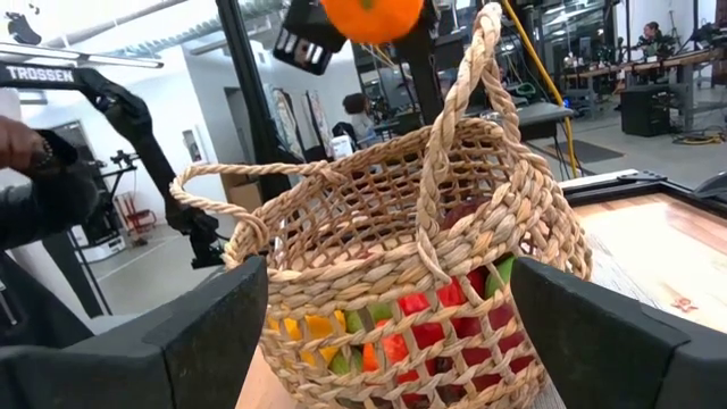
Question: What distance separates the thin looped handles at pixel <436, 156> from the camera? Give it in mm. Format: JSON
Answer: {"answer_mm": 169}

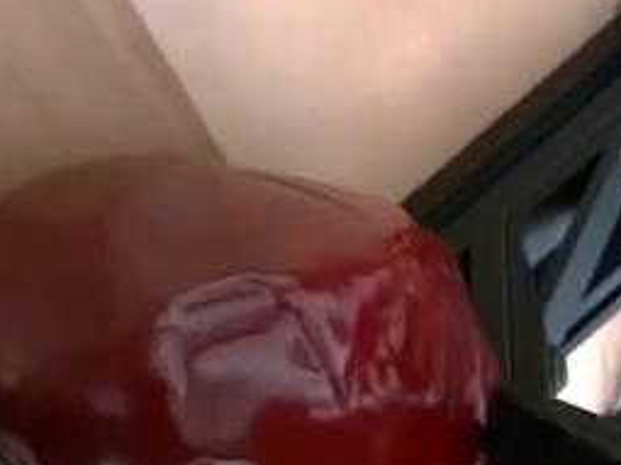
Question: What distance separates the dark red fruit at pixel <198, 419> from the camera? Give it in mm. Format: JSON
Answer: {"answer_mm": 84}

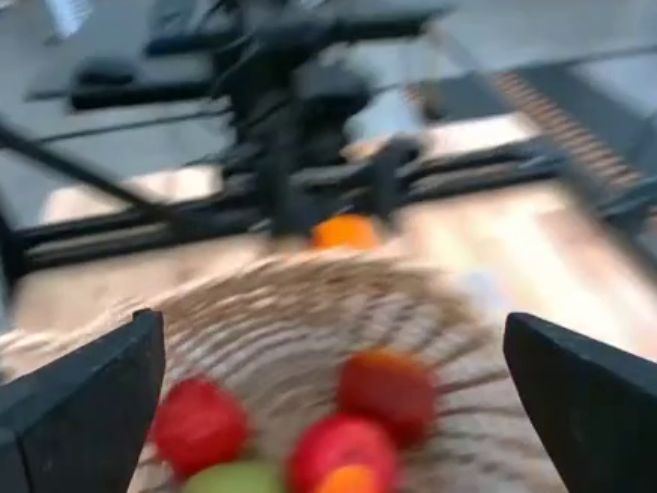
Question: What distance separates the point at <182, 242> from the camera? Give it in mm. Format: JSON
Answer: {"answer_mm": 616}

